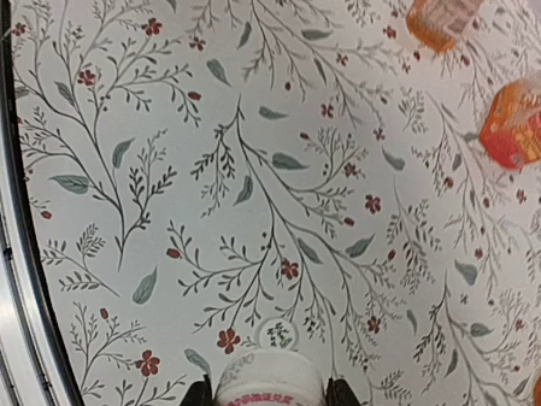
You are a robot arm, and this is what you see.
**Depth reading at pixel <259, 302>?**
Looking through the camera, pixel <259, 302> is about 31.0 centimeters away.

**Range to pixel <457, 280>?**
The estimated depth of pixel <457, 280> from the camera is 36.0 centimeters.

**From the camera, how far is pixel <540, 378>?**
The camera sees pixel <540, 378> at a depth of 34.9 centimeters.

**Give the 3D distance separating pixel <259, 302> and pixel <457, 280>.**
Pixel <457, 280> lies at a distance from pixel <259, 302> of about 19.2 centimeters.

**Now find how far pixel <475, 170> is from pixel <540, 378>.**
Measured in 3D, the distance from pixel <540, 378> to pixel <475, 170> is 24.1 centimeters.

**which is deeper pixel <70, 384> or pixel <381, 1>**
As for pixel <70, 384> and pixel <381, 1>, the farther away is pixel <381, 1>.

